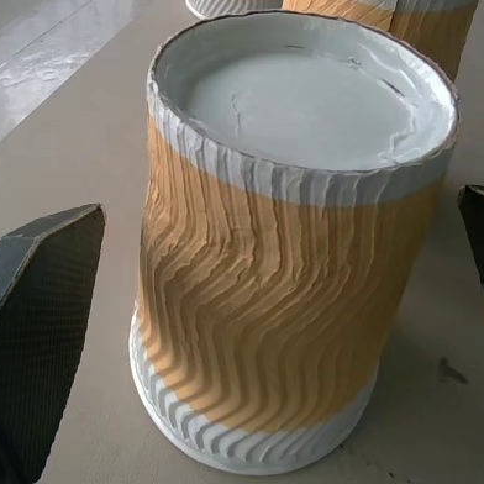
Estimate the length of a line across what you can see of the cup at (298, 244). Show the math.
Real size ≈ 5.0 cm
Edge pixels: (142, 234), (416, 253)
Size in the image = √((416 - 142)² + (253 - 234)²) = 275 px
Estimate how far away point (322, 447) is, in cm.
11.0
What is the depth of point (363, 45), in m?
0.10
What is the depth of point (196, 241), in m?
0.08
